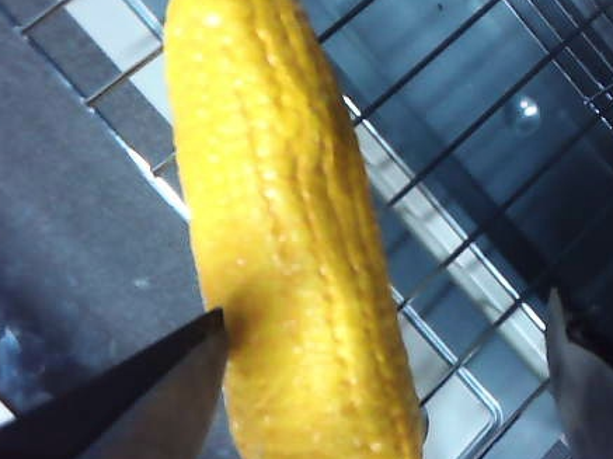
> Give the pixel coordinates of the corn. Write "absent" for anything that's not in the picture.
[289, 294]
